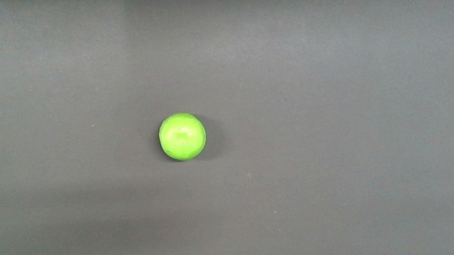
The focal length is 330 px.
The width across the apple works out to 3.1 inches.
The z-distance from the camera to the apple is 20.3 inches.
